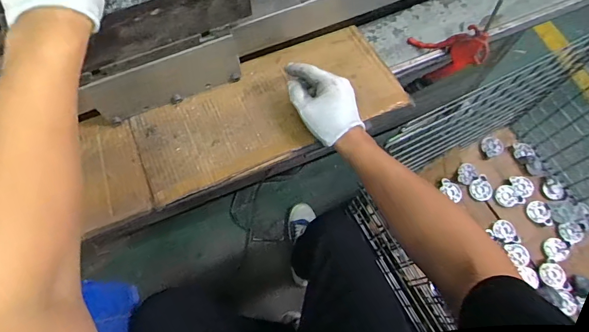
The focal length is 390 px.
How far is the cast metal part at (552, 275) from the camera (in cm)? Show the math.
Endpoints: (539, 275), (566, 276)
Real size ≈ 8.1 cm
Size in the image = √((566 - 539)² + (276 - 275)²) = 27 px
Distance from the camera = focal length · real size / size in the image = 390 · 8.1 / 27 = 117.0 cm
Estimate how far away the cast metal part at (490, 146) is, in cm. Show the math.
Endpoints: (481, 151), (501, 142)
Real size ≈ 7.6 cm
Size in the image = √((501 - 481)² + (151 - 142)²) = 22 px
Distance from the camera = focal length · real size / size in the image = 390 · 7.6 / 22 = 134.7 cm
